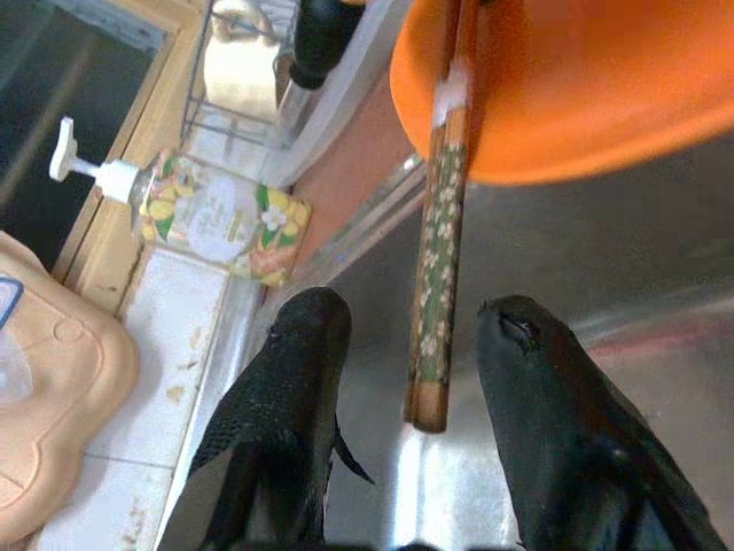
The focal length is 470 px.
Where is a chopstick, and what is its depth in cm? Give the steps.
Position in the image: (438, 264)
Edges: (422, 214), (462, 217)
Span in the image = √((462 − 422)² + (217 − 214)²) = 40 px
Actual span ≈ 1.0 cm
Distance from the camera = focal length × actual span ÷ span in the image = 470 × 1.0 ÷ 40 = 11.8 cm
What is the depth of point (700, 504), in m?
0.056
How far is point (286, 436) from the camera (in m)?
0.061
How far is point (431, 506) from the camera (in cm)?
35.1
